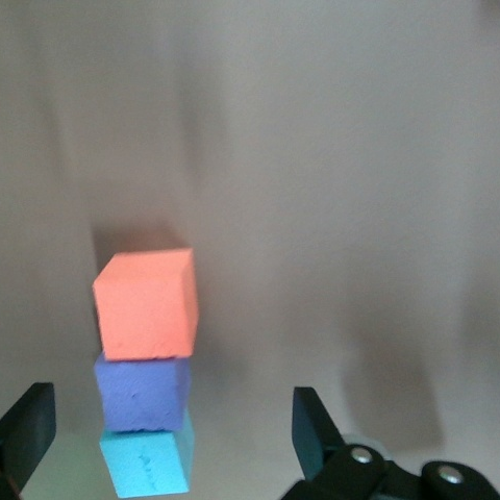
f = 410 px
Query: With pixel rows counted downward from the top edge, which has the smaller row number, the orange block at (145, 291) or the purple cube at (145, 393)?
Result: the orange block
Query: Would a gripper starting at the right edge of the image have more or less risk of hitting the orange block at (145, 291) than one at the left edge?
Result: less
